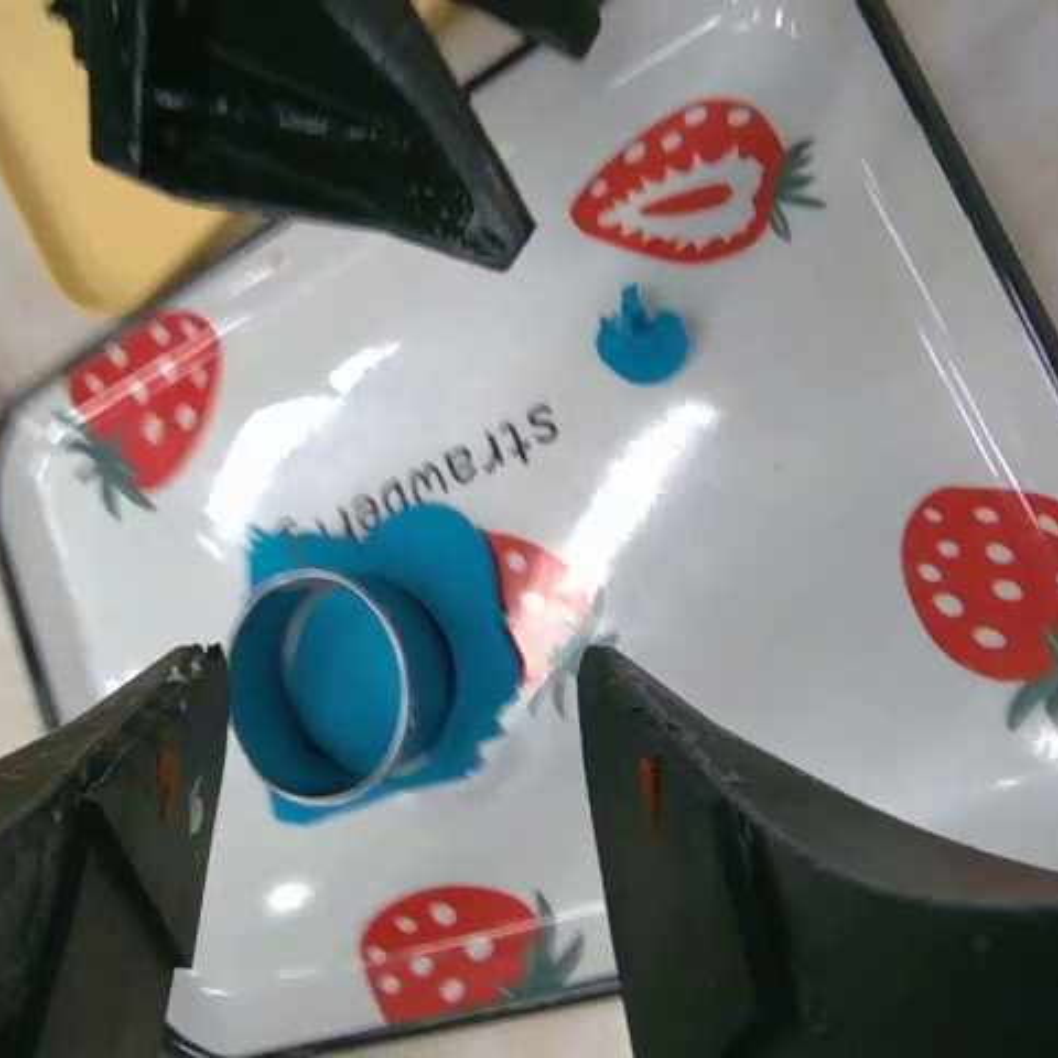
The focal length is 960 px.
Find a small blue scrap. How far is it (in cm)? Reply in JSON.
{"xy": [644, 340], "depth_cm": 27.8}
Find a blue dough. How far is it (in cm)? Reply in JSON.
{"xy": [424, 549], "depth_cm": 31.1}
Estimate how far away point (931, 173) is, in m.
0.24
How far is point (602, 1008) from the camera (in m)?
0.29
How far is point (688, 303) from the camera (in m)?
0.27
